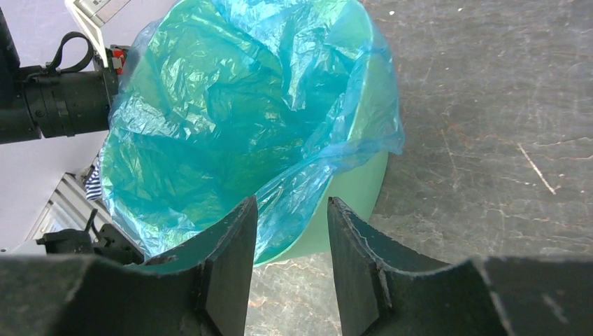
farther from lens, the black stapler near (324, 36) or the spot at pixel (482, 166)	Not in view
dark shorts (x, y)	Can't see any dark shorts
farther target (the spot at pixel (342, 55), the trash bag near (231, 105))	The trash bag near (231, 105)
